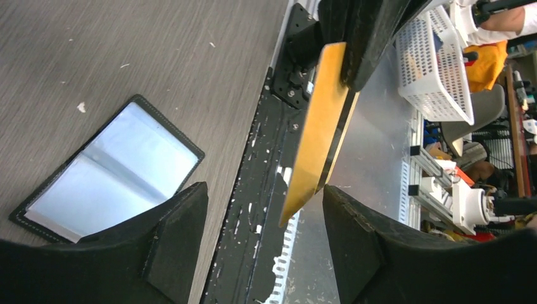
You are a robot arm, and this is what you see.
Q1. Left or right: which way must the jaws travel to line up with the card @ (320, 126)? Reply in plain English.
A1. The card @ (320, 126)? right.

